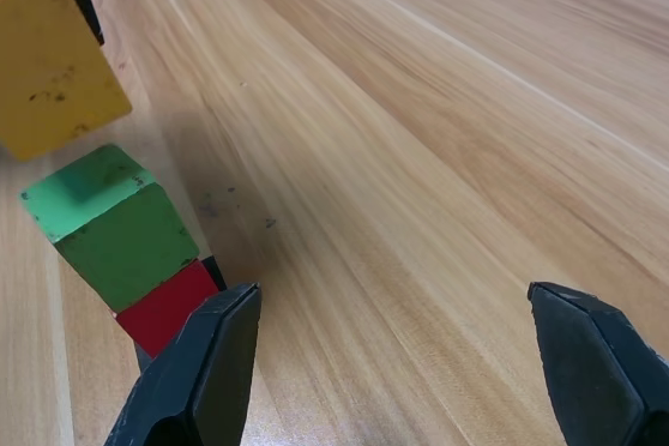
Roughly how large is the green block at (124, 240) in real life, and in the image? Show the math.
True span ≈ 5.5 cm
Edge pixels: (70, 165), (157, 285)
Span in the image = √((157 − 70)² + (285 − 165)²) = 148 px
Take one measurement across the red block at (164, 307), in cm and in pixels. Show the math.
True span ≈ 4.1 cm
Edge pixels: (133, 339), (204, 268)
Span in the image = √((204 − 133)² + (339 − 268)²) = 100 px
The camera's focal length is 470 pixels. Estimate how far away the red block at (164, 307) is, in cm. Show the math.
Depth = focal length × true span / span in the image = 470 × 4.1 / 100 = 19.3 cm
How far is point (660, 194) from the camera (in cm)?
23.3
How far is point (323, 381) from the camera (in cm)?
19.3
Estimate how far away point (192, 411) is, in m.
0.080
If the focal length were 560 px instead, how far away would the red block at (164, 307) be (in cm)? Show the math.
Depth = focal length × true span / span in the image = 560 × 4.1 / 100 = 23.0 cm
